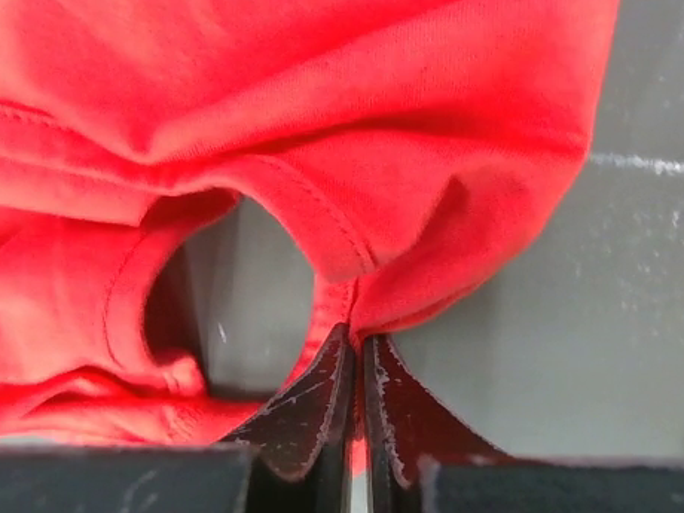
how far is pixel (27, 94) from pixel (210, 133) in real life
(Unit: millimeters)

Around 37 mm, point to point.

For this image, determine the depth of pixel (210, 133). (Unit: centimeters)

Maybe 11.1 cm.

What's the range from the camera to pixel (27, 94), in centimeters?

11.5 cm, roughly.

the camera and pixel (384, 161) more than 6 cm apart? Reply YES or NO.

YES.

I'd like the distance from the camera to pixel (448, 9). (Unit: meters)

Roughly 0.099 m.

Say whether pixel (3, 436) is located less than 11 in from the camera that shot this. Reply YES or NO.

YES.

